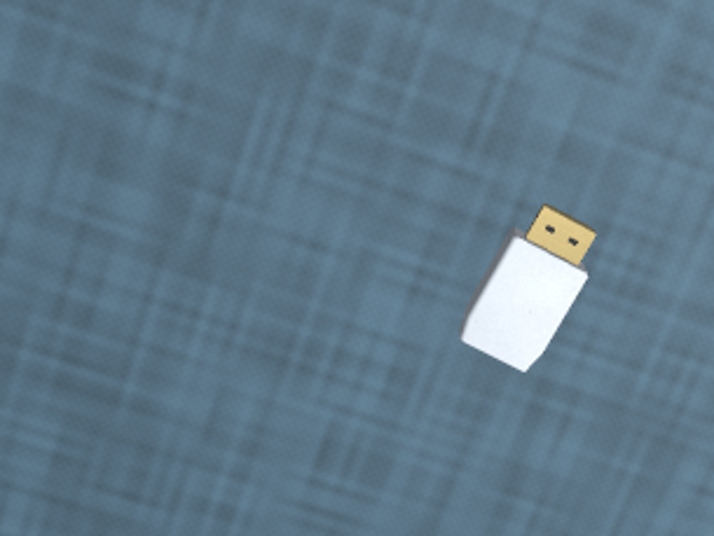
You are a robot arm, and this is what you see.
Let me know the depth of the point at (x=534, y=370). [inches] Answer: 12.1 inches
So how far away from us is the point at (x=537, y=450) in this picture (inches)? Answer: 12.4 inches
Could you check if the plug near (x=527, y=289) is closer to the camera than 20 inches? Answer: Yes
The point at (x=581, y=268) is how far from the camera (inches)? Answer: 11.5 inches
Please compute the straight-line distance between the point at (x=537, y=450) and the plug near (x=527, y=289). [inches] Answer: 1.8 inches
